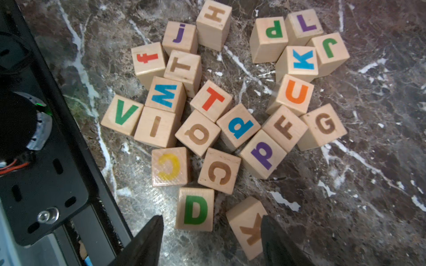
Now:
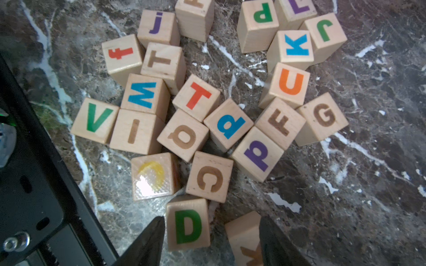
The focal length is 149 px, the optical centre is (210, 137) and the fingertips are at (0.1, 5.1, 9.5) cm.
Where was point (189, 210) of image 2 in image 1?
[198, 197]
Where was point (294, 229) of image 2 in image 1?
[292, 226]
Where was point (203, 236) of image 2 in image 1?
[208, 221]
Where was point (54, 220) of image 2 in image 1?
[79, 199]
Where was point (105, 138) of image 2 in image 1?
[131, 131]
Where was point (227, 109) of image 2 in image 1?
[238, 112]
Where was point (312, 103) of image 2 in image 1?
[314, 112]
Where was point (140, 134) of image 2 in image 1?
[160, 129]
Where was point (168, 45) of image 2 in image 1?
[188, 53]
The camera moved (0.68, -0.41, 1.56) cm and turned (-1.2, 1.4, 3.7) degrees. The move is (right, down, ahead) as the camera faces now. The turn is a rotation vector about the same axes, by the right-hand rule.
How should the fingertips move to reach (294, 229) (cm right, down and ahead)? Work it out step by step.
Match in image 1: (292, 226)
Lens distortion: small
Corrected for the turn = (292, 226) rotated by (1.2, -1.4, -3.7) degrees = (292, 215)
Shift in y = 215 - 229 = -14 px
Pixels from centre = 215 - 137 = 78 px
Depth = (focal length * move down - pixels from centre * move ahead) / shift = (149 * (-0.41) - 78 * 1.56) / (-14) = (-61.09 - 121.68) / (-14) = -182.77 / (-14) = 13.1 cm
Right of the camera: about 7.3 cm
Down from the camera: about 7.6 cm
Offset = (right, down, depth) - fingertips = (7.3, 7.6, 13.1) - (0.1, 5.1, 9.5) = (7.2, 2.5, 3.6) cm
Between the fingers? no
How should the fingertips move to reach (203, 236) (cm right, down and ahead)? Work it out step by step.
Match in image 1: (208, 221)
Lens distortion: small
Corrected for the turn = (208, 221) rotated by (1.2, -1.4, -3.7) degrees = (210, 217)
Shift in y = 217 - 236 = -19 px
Pixels from centre = 217 - 137 = 80 px
Depth = (focal length * move down - pixels from centre * move ahead) / shift = (149 * (-0.41) - 80 * 1.56) / (-19) = (-61.09 - 124.8) / (-19) = -185.89 / (-19) = 9.8 cm
Right of the camera: about -0.5 cm
Down from the camera: about 6.1 cm
Offset = (right, down, depth) - fingertips = (-0.5, 6.1, 9.8) - (0.1, 5.1, 9.5) = (-0.6, 1.0, 0.3) cm
Between the fingers? maybe
